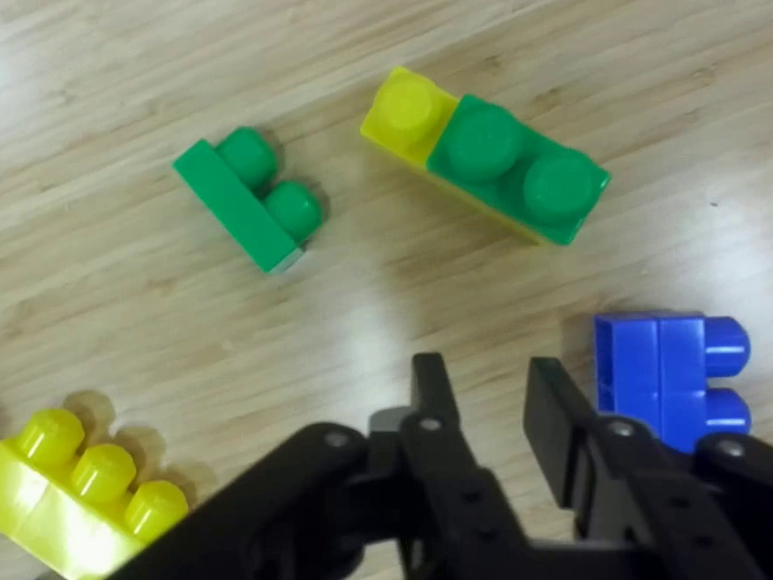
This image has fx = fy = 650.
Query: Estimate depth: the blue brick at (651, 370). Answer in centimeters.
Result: 27.4 cm.
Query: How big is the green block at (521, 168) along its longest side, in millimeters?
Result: Around 59 mm long.
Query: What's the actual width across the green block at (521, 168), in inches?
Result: Maybe 1.2 in.
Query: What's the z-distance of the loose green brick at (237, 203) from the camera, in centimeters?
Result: Looks like 28.2 cm.
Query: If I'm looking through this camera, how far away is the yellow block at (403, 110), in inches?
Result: Maybe 9.7 in.
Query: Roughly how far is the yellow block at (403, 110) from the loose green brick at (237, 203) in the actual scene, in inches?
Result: My estimate is 3.3 in.
